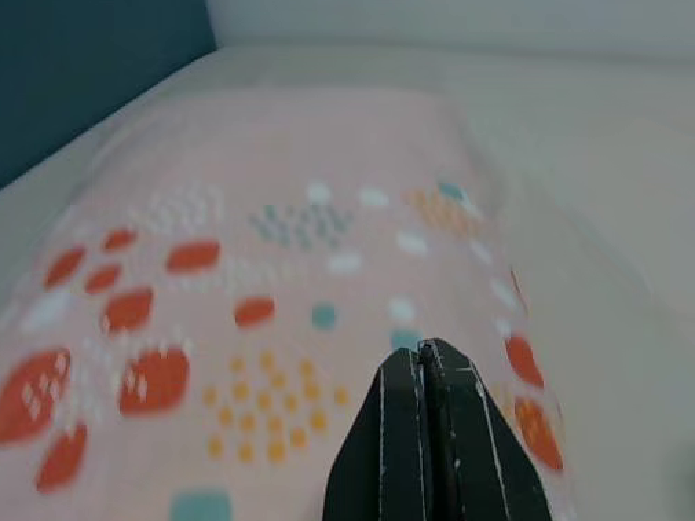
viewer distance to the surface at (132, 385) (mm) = 251
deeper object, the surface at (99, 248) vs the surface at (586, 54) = surface at (586, 54)
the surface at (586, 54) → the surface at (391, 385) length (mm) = 903
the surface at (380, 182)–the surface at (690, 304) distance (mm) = 265
